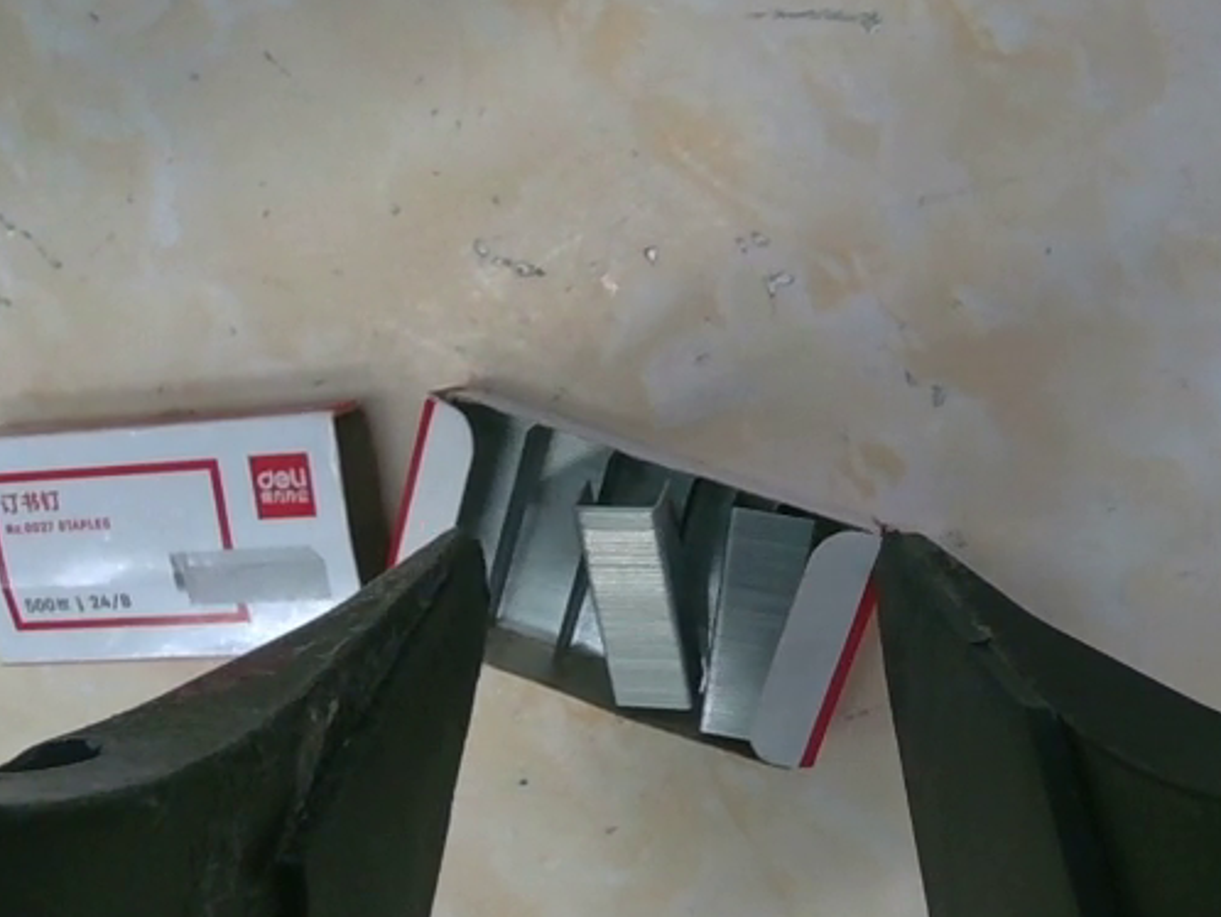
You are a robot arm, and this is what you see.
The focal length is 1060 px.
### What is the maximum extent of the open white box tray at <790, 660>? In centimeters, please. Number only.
7.1

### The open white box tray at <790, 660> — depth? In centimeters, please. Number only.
15.8

